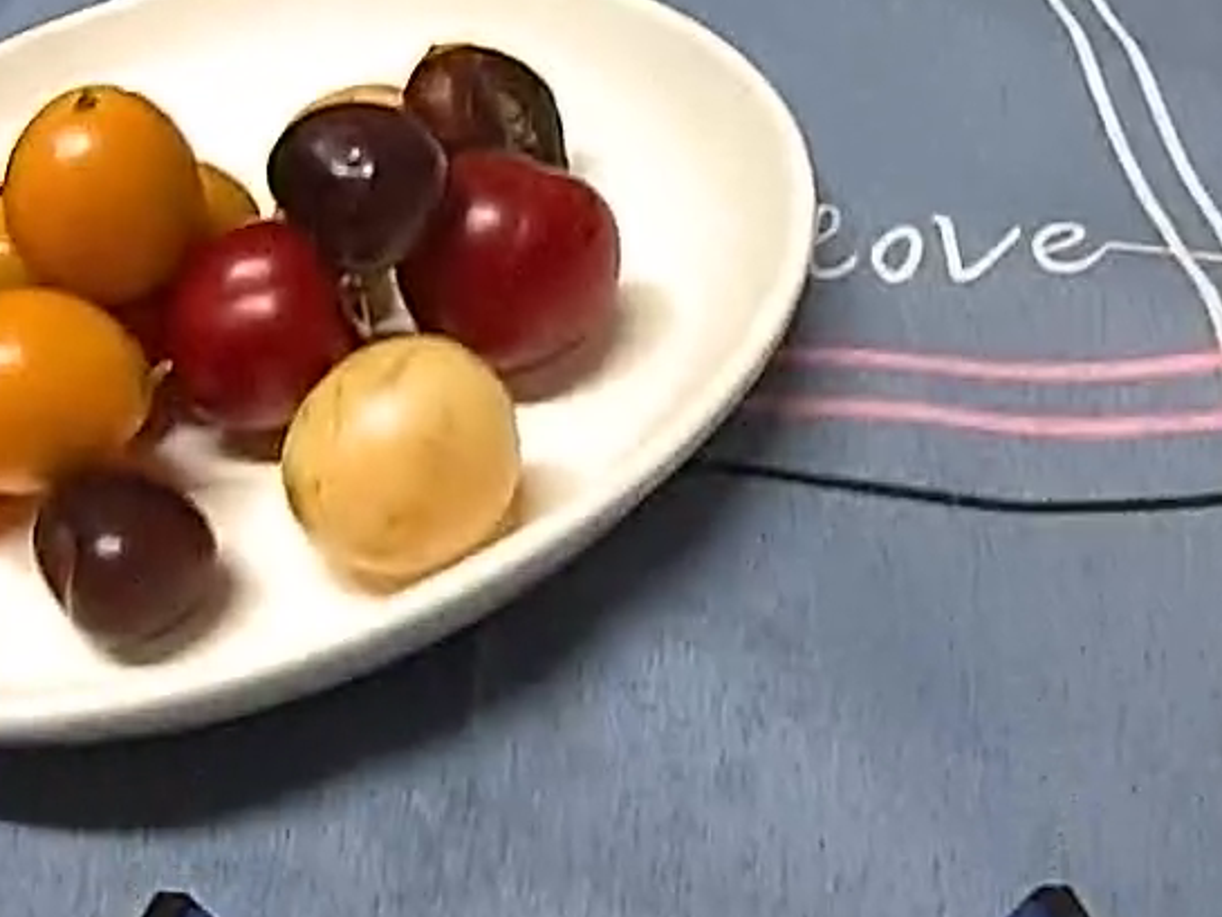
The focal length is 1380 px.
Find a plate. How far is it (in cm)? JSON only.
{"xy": [682, 135], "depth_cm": 29.5}
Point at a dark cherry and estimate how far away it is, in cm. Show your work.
Pixel: (359, 167)
Edges: (305, 232), (418, 119)
Size in pixels = sqrt((418 - 305)**2 + (232 - 119)**2) = 160 px
Physical size ~ 2.7 cm
Distance from the camera = focal length * physical size / size in pixels = 1380 * 2.7 / 160 = 23.3 cm
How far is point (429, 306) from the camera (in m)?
0.245
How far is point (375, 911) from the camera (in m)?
0.190
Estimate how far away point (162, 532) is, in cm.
20.9
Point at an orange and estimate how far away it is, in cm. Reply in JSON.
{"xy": [97, 187], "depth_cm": 22.1}
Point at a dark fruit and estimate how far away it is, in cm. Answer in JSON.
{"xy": [122, 550], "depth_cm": 20.6}
